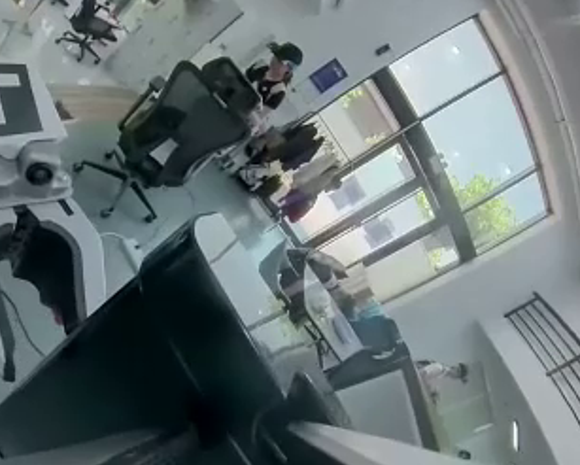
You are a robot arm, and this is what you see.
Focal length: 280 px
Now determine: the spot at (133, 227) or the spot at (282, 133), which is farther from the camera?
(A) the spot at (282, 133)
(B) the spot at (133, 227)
(A)
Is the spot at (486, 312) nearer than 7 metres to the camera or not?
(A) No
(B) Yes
(B)
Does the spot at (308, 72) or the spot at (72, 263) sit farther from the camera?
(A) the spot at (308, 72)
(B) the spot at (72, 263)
(A)
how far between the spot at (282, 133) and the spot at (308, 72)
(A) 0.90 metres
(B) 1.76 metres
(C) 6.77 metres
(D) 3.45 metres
(A)
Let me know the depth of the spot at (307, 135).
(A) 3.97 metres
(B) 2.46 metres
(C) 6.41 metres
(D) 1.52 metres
(A)
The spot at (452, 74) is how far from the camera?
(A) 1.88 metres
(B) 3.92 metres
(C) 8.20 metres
(B)
